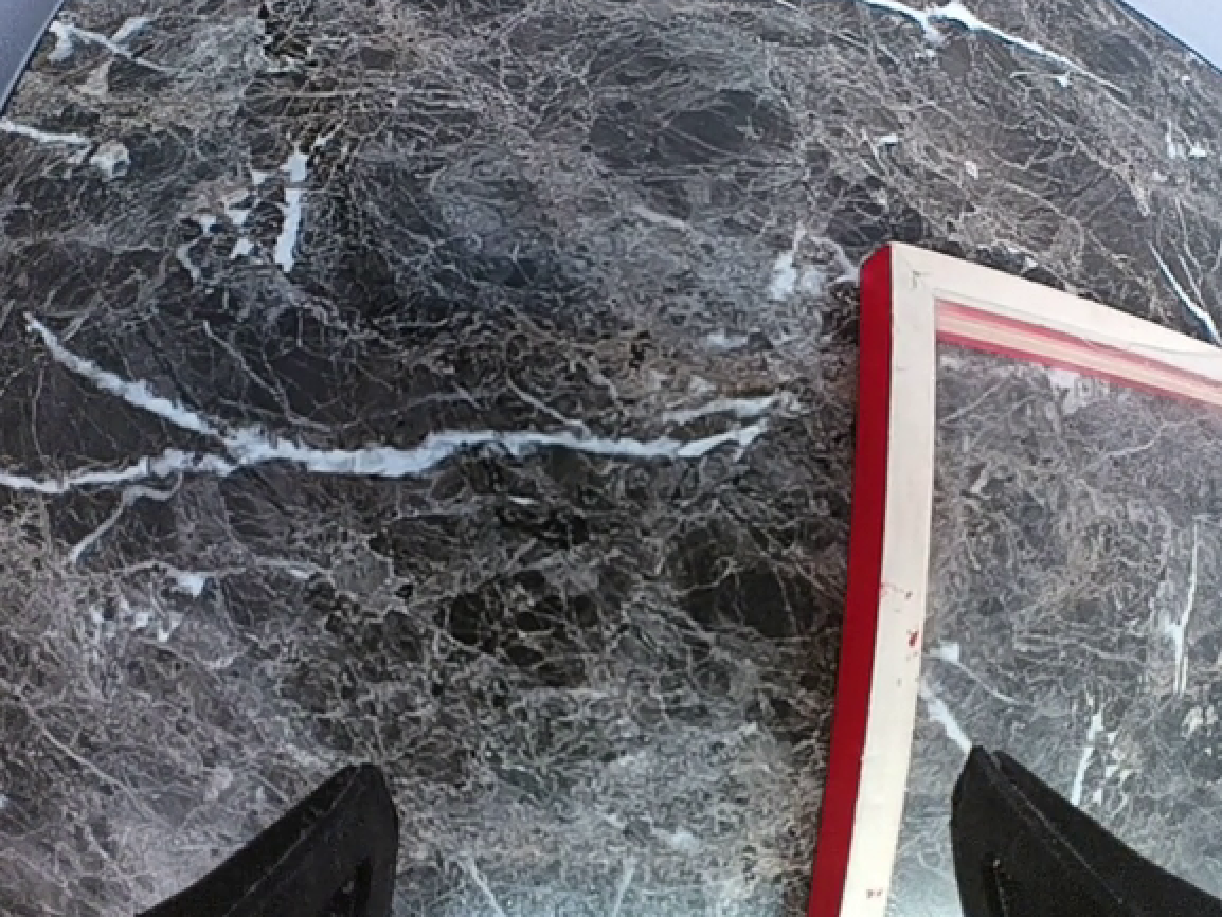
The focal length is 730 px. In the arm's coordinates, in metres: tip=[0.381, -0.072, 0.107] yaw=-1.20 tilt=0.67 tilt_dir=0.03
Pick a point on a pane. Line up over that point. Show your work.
Pane: at (1127, 596)
Going straight down, the gripper lands at: (582, 703)
Error right in the image ≈ 0.202 m
Error up in the image ≈ 0.016 m
Image right, in the arm's axes = (cos(yaw), sin(yaw)) = (cos(-1.20), sin(-1.20)) = (0.362, -0.932)
Image up, in the arm's axes = (-sin(yaw), cos(yaw)) = (0.932, 0.362)
Move = error right × image right + error up × image up = 0.202 × (0.362, -0.932) + 0.016 × (0.932, 0.362) = (0.088, -0.182) m
Goal = tip + move = (0.381, -0.072) + (0.088, -0.182) = (0.469, -0.254) m
Distance to move = √(0.088² + (-0.182)²) = 0.202 m
Already lined up (within 0.02 m)? 0.202 ≥ 0.02, so no
